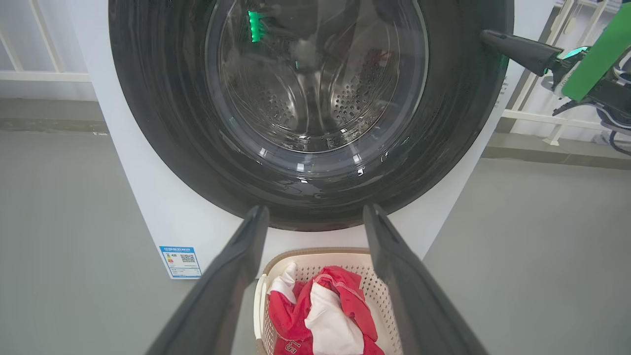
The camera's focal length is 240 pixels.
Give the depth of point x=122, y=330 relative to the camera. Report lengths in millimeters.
435 millimeters

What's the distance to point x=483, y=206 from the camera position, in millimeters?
1007 millimeters

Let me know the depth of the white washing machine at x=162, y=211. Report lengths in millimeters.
419 millimeters

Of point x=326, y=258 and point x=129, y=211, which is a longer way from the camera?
point x=129, y=211

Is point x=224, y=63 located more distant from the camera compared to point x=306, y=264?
no

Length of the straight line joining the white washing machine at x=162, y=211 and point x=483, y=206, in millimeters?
1149 millimeters

